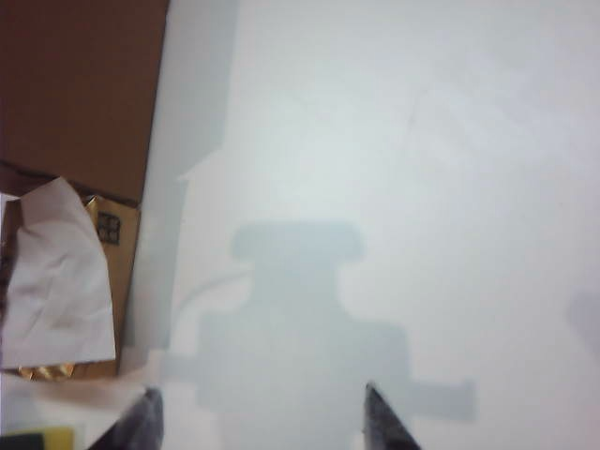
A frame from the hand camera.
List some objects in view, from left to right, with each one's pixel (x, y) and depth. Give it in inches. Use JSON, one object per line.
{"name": "white crumpled paper", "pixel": [59, 310], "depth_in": 11.6}
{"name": "brown cardboard box", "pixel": [79, 80], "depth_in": 11.9}

